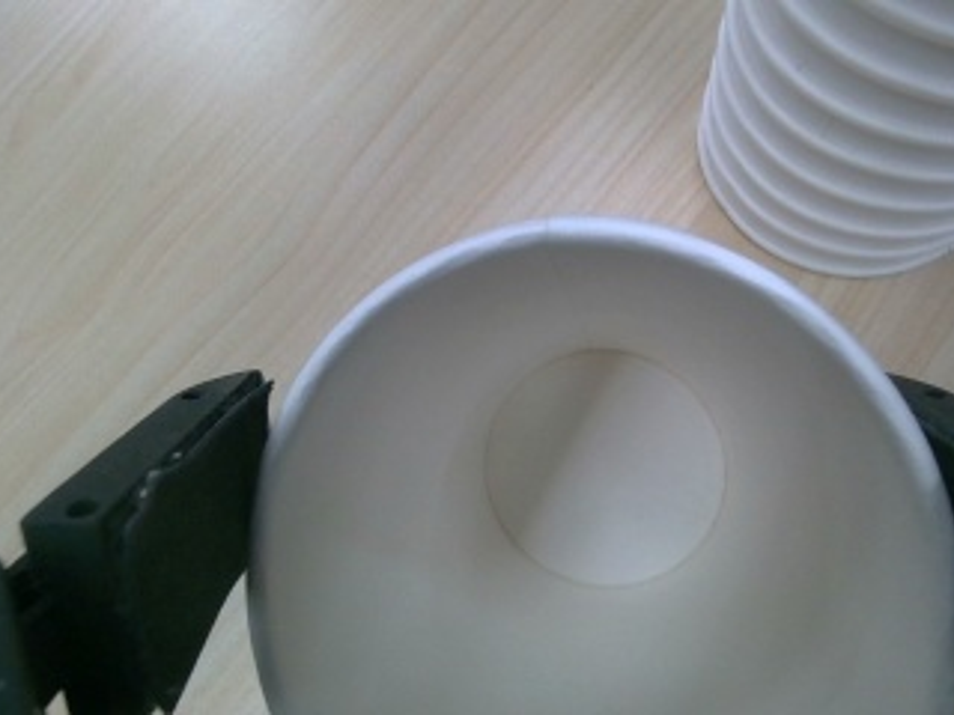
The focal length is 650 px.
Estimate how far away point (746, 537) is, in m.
0.10
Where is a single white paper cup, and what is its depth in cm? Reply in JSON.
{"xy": [603, 493], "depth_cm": 12.4}
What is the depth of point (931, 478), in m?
0.07
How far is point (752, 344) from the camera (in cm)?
8.3
